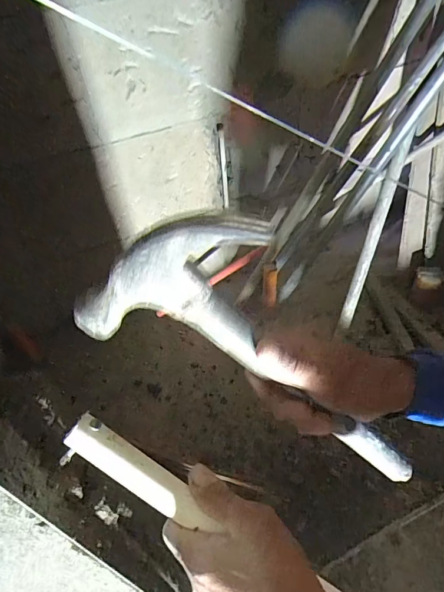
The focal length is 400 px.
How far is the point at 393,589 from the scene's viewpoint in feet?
3.580

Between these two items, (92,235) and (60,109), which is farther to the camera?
(92,235)

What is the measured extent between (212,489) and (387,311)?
158.2cm

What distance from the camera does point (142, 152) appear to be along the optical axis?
144.0cm

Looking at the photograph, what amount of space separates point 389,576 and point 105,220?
4.840 feet

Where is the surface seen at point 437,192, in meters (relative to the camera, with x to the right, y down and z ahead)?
(0.852, -0.412, 1.592)

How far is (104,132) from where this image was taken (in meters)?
1.352

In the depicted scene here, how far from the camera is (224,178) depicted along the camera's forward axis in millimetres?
1679

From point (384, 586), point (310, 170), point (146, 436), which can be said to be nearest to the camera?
point (384, 586)

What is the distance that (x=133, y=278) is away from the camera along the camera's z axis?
232mm

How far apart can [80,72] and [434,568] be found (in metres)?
1.740

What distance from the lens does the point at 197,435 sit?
1.390m

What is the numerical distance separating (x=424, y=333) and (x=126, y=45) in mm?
1522

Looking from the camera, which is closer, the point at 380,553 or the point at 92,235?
the point at 380,553

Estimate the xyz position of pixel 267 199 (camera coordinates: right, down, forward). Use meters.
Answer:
(0.203, -0.437, 1.814)

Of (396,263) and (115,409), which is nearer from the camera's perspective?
(115,409)

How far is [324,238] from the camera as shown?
168.4 cm

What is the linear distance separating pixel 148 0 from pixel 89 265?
92.3 cm

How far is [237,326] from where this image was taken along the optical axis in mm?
266

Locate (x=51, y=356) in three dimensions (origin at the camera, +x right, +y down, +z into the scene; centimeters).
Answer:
(-70.7, 25.0, 166.8)

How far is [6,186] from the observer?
1.323m

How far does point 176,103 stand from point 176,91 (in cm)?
3.7

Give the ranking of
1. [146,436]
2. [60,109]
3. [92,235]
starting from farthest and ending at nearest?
[92,235], [146,436], [60,109]
